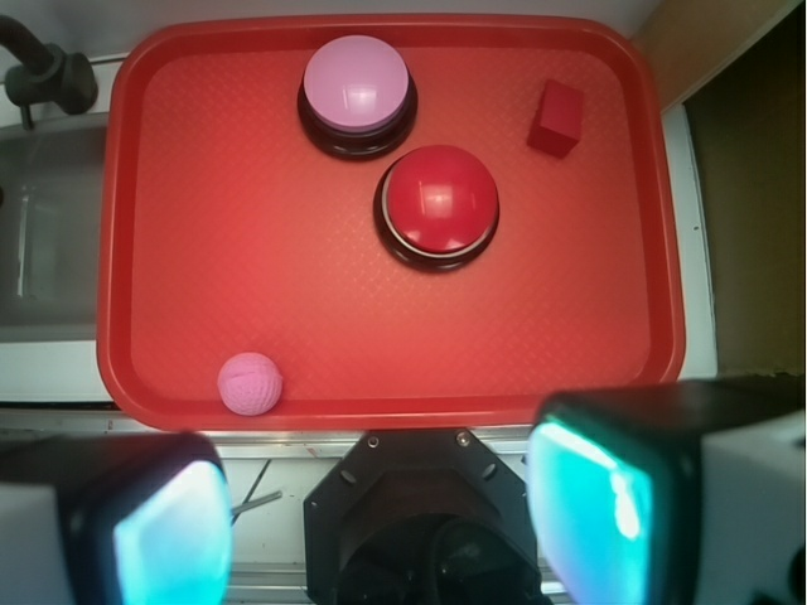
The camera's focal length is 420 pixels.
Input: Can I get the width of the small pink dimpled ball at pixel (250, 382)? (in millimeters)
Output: It measures about 41 mm.
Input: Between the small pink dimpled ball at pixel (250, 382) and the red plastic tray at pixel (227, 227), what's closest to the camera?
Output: It looks like the small pink dimpled ball is nearer.
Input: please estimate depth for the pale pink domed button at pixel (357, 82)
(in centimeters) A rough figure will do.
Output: Its depth is about 29 cm.
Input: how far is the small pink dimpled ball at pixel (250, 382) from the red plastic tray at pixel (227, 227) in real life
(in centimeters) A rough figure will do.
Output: Estimated: 12 cm.
